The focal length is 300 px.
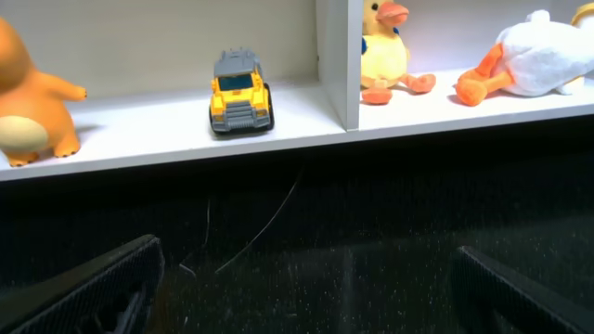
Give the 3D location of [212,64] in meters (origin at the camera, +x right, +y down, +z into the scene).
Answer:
(-0.115, -0.151, 0.439)

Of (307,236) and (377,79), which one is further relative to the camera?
(377,79)

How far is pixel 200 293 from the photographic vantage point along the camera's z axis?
264 mm

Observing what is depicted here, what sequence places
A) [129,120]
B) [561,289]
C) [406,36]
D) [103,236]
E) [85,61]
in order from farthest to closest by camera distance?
[85,61] > [406,36] > [129,120] > [103,236] > [561,289]

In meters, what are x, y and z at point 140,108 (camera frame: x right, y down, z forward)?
(-0.202, -0.081, 0.403)

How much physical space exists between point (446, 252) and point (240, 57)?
27.2 centimetres

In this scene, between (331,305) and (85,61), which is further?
(85,61)

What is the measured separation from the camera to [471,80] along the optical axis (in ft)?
1.029

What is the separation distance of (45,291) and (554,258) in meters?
0.349

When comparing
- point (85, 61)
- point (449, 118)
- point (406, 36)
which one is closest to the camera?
point (449, 118)

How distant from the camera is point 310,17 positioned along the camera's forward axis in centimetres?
41.7

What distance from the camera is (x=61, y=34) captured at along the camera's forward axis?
407 mm

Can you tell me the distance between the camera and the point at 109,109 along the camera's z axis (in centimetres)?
40.7

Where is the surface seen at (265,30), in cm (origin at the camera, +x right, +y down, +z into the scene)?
(-3.4, -19.3, 42.1)

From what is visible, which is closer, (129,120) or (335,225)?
(335,225)

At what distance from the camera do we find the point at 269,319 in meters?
0.238

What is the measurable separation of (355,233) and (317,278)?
6.6cm

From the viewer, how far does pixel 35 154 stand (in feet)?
0.963

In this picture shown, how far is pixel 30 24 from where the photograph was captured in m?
0.399

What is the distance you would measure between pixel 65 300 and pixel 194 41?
1.387ft

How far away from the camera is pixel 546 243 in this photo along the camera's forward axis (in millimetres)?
274

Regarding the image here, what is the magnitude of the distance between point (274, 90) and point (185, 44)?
5.68 inches

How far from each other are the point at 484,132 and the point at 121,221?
51.6cm
